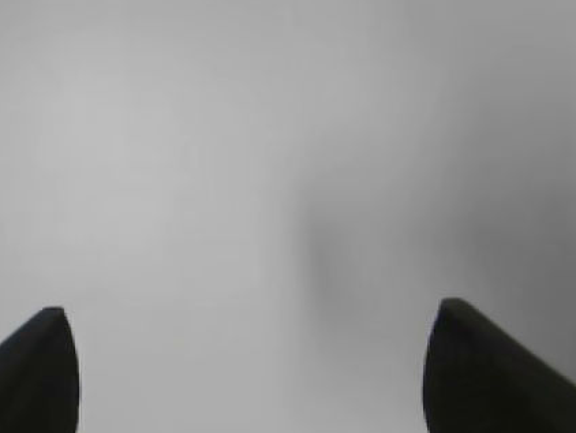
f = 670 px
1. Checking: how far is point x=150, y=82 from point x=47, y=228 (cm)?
7.5cm
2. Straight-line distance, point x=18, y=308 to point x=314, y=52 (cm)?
16.4cm
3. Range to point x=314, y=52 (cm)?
26.9cm
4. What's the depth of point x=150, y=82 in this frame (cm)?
26.9cm
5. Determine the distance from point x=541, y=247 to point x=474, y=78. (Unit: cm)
7.6cm
